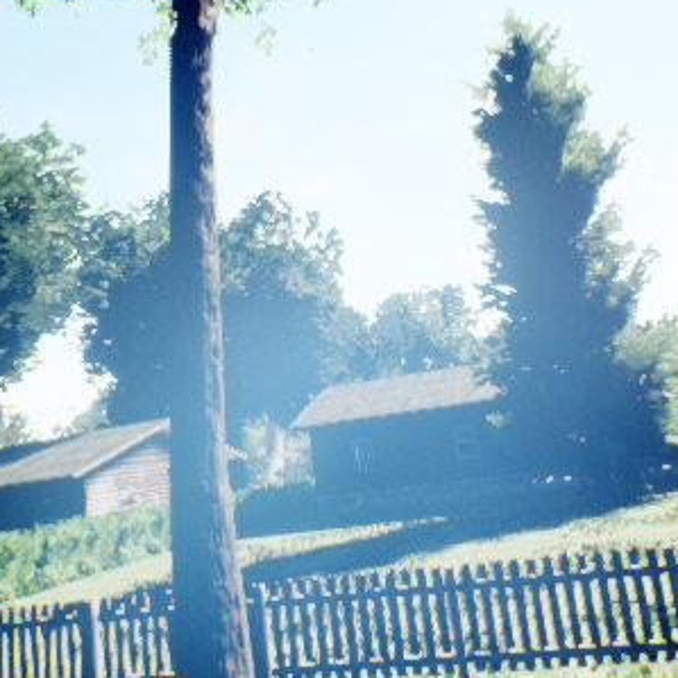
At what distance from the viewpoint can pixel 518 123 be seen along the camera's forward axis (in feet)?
96.4

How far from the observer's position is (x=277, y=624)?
31.3 ft

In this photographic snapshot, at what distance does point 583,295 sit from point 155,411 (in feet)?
122

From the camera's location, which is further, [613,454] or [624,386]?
[624,386]

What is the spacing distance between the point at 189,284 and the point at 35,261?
2215 cm

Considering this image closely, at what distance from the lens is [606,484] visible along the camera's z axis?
93.2ft

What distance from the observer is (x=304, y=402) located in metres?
57.0

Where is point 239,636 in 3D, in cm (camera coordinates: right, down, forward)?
(-102, 309, 783)

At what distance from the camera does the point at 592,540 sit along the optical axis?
1807cm

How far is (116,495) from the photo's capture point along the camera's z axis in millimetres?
33779

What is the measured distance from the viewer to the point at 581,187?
29.1m

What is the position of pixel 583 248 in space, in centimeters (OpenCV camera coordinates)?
(941, -351, 2717)

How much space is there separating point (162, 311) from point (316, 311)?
10217mm

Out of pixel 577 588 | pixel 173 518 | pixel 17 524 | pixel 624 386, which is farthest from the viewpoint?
pixel 17 524

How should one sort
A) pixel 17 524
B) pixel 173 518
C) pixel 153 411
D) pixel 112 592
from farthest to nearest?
pixel 153 411
pixel 17 524
pixel 112 592
pixel 173 518

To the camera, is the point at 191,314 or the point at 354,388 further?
the point at 354,388

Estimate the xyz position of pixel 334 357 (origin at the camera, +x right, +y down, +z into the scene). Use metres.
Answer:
(-0.19, 1.17, 51.45)

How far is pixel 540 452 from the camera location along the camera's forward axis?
29.6 m

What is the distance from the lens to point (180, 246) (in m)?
8.56

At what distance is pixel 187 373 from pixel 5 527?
3055 centimetres

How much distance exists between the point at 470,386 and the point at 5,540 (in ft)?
69.1

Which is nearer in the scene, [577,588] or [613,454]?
[577,588]

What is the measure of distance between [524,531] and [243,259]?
114ft
